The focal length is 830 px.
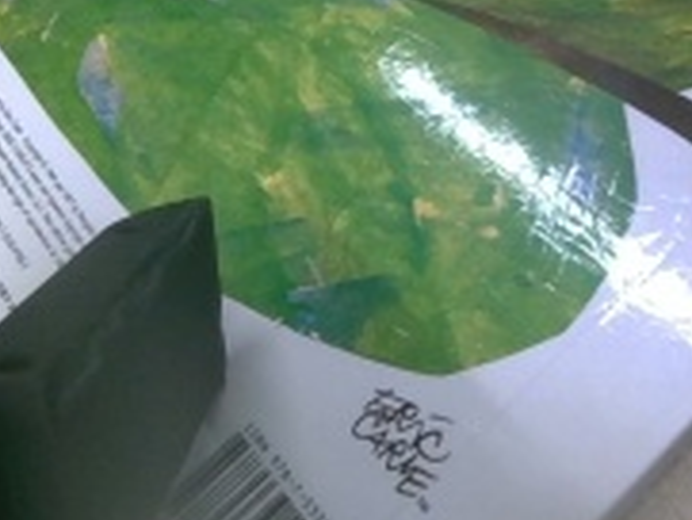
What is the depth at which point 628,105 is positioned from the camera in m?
0.10

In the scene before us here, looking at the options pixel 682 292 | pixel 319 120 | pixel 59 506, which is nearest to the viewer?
pixel 59 506

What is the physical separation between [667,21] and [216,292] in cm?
6.4

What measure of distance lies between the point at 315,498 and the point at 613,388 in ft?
0.11

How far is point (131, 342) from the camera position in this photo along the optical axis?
0.07 m

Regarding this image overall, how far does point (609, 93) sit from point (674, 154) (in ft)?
0.04

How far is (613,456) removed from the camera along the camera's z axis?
81 mm

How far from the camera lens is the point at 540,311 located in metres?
0.09

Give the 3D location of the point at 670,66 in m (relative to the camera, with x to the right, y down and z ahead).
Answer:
(0.040, -0.023, 0.095)

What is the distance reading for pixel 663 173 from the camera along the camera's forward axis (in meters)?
0.09

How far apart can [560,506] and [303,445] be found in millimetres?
27

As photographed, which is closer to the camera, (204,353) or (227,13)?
(204,353)

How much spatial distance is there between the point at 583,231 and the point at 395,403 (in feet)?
0.09

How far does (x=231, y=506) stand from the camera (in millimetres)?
90

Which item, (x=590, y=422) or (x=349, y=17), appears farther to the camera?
(x=349, y=17)

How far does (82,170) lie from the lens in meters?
0.12

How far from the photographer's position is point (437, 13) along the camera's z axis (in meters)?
0.11

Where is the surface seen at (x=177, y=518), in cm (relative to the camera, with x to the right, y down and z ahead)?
(-1.7, 2.7, 9.2)

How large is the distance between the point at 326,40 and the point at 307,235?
29mm

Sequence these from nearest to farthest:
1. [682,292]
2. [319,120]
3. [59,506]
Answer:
[59,506]
[682,292]
[319,120]

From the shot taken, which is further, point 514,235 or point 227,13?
point 227,13

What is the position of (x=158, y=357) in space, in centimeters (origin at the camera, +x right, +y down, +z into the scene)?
(-1.6, 0.9, 7.8)

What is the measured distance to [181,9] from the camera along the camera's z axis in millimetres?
126
